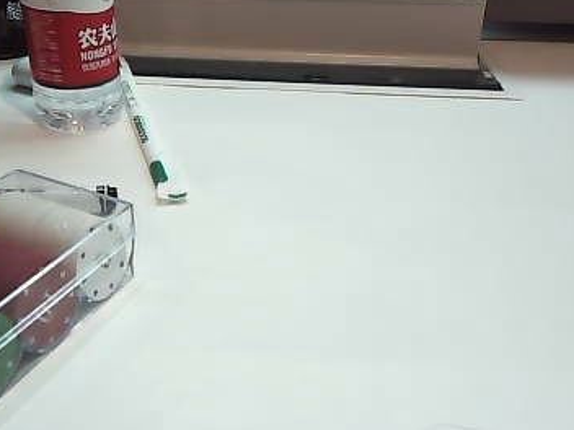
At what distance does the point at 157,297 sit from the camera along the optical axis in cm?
36.2

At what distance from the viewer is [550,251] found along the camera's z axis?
1.380 ft

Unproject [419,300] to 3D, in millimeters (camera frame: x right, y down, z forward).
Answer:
(66, 43, 375)

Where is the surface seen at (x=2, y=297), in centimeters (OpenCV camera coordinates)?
(-11.9, 3.5, 30.3)

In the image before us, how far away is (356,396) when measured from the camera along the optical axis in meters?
0.313

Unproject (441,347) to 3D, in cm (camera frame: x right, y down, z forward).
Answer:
(7.0, 6.1, 34.4)

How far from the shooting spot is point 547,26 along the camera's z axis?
75.2 cm

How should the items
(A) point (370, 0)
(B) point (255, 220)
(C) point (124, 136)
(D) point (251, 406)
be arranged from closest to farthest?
1. (D) point (251, 406)
2. (B) point (255, 220)
3. (C) point (124, 136)
4. (A) point (370, 0)

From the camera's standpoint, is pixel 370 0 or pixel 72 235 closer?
pixel 72 235

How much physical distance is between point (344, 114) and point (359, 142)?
4.8 centimetres

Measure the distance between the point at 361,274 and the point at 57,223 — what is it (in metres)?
0.157

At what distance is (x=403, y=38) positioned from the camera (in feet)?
2.276

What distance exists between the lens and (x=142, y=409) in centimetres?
29.7

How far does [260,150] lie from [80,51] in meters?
0.138

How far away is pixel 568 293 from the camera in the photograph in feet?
1.270

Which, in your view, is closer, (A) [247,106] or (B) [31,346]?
(B) [31,346]

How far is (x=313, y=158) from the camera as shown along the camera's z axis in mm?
505

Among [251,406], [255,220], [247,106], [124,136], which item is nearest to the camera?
[251,406]

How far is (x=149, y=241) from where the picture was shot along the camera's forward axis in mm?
404

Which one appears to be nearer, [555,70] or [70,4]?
[70,4]

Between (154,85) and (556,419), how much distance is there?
0.416m

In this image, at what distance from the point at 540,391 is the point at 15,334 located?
0.725 feet

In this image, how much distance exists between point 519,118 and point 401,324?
0.936 feet
